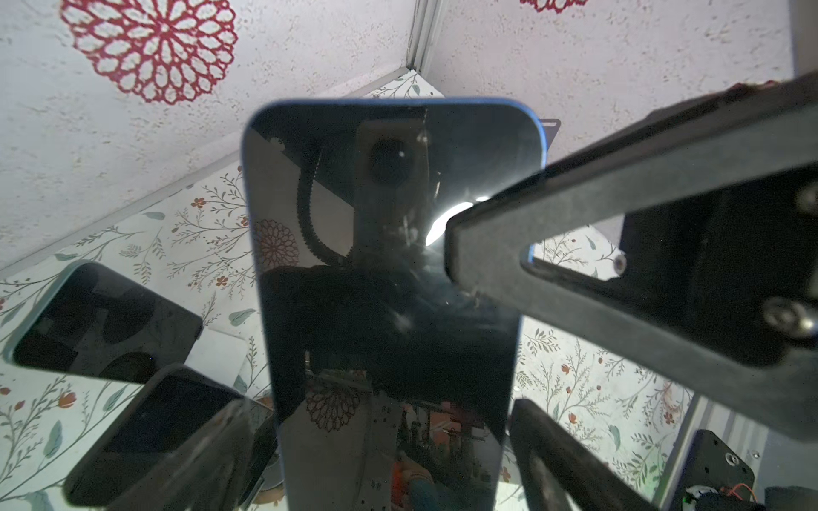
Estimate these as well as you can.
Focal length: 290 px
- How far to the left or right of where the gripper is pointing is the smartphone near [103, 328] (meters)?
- 0.218 meters to the left, approximately.
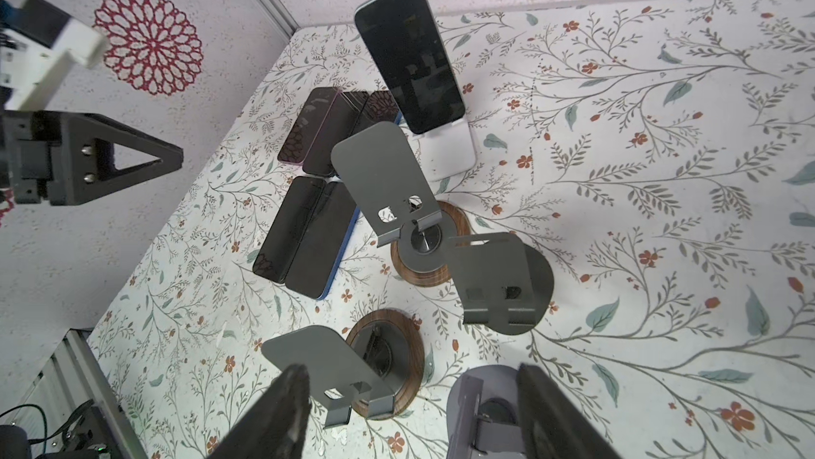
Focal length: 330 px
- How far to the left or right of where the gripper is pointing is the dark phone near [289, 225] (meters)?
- 0.173 meters to the left, approximately.
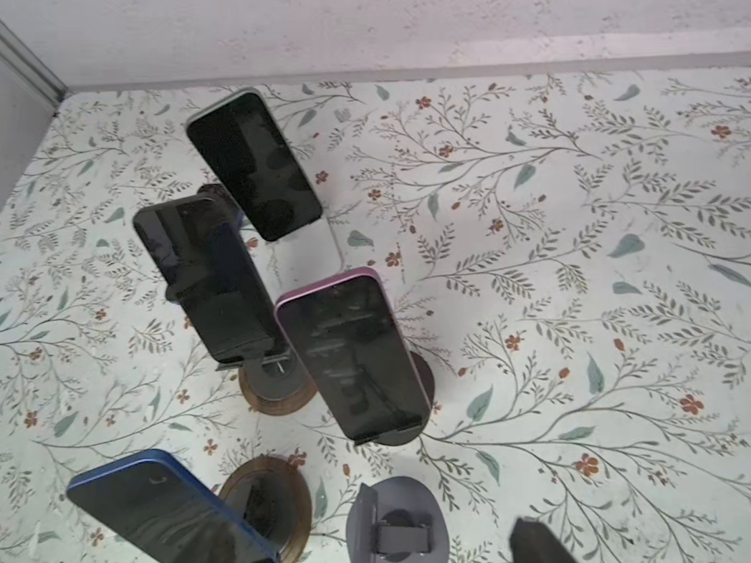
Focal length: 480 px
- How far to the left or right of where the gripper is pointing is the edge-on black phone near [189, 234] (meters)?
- 0.129 meters to the left, approximately.
